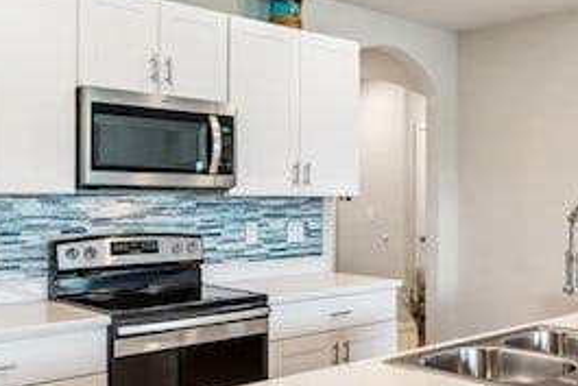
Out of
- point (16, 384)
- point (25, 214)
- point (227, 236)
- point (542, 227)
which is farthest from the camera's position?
point (542, 227)

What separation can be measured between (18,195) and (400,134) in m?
4.53

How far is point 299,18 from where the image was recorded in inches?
152

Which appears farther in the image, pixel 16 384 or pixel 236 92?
pixel 236 92

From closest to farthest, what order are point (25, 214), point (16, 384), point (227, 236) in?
point (16, 384) → point (25, 214) → point (227, 236)

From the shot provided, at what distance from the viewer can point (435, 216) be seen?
5.04m

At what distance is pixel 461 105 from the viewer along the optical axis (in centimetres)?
512

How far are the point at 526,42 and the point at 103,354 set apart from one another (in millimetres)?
3341

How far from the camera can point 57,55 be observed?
2.99 meters

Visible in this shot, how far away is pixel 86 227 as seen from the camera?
132 inches

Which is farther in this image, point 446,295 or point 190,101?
point 446,295

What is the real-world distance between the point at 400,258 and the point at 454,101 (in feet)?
7.21

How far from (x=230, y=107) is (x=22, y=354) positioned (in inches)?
55.3

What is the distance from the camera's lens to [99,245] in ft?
10.9

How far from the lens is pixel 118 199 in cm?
347

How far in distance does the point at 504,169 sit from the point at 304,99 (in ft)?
5.74

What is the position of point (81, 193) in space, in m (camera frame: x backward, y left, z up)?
(-3.17, 0.85, 0.00)

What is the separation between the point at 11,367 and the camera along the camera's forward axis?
261 cm

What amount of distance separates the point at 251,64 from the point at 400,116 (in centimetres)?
365

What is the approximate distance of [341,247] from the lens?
7582mm

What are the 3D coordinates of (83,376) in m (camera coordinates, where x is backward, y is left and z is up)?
(-2.76, 0.73, -0.67)

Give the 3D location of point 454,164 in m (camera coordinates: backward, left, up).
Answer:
(-5.13, -1.20, 0.20)

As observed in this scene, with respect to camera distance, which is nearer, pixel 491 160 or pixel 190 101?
pixel 190 101
